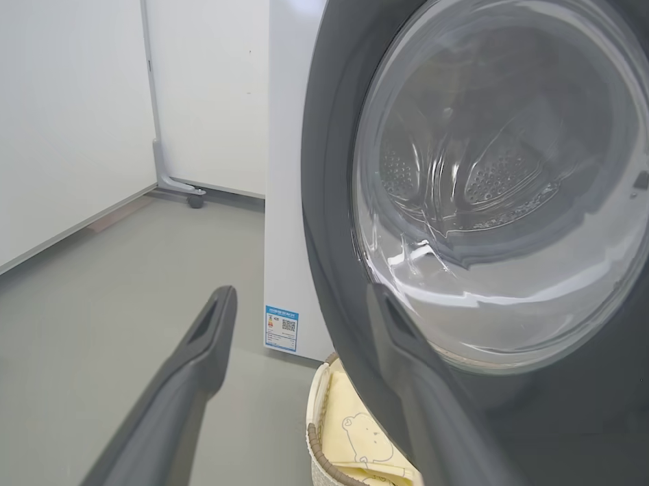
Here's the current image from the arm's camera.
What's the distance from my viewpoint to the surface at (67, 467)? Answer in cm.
43 centimeters
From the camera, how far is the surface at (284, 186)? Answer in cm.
49 centimeters
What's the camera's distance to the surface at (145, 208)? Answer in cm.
119 centimeters
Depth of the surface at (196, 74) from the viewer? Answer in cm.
105 centimeters
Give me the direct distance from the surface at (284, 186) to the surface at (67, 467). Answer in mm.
518 millimeters
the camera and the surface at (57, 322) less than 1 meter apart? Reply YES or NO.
YES
